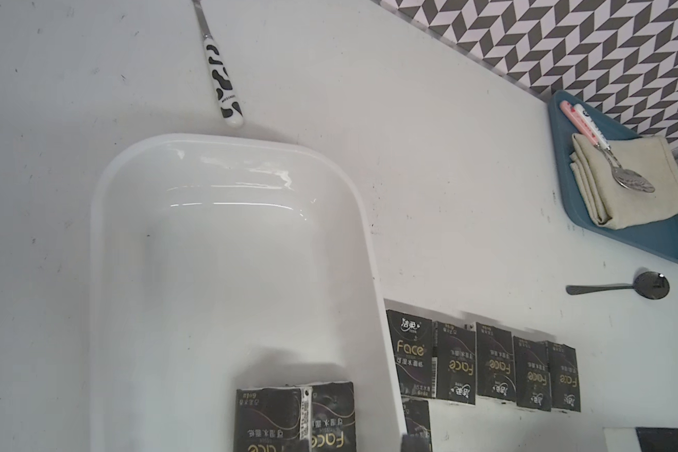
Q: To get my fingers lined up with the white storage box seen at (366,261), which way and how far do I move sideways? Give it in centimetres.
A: 2.9 centimetres to the right
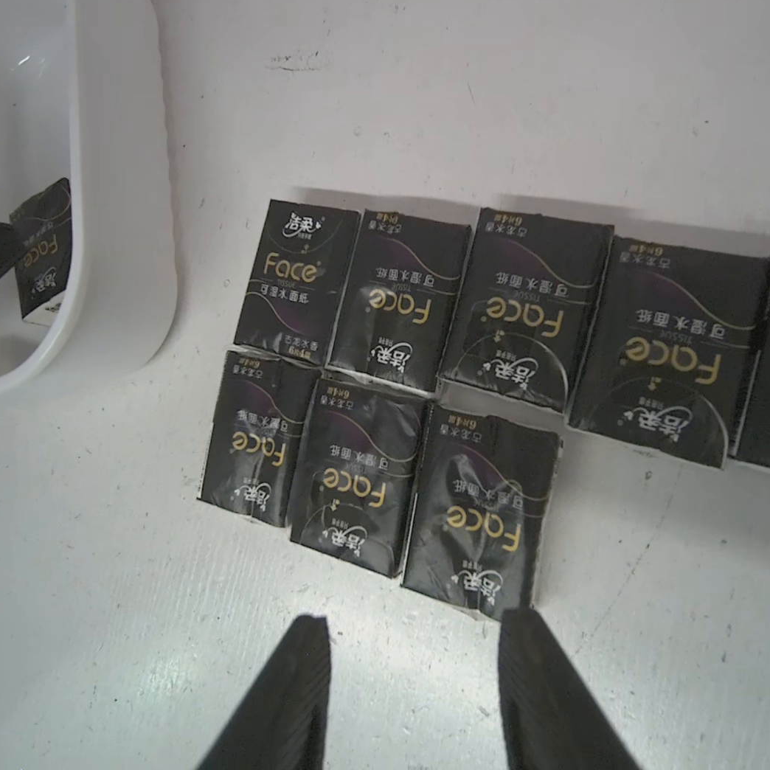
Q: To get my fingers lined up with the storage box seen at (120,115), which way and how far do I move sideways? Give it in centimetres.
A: 12.2 centimetres to the left
